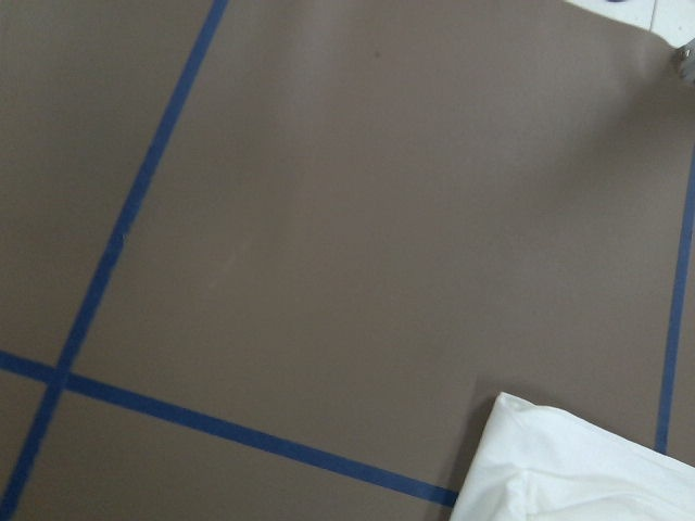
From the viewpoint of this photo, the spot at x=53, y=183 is 323 mm away.
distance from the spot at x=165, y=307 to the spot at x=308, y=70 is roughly 198 mm
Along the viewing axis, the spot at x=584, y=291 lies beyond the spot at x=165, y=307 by 53 mm.
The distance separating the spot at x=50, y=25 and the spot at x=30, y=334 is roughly 210 mm.
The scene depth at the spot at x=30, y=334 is 303 mm.
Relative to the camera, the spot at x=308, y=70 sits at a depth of 371 mm.
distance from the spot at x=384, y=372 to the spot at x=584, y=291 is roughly 163 mm
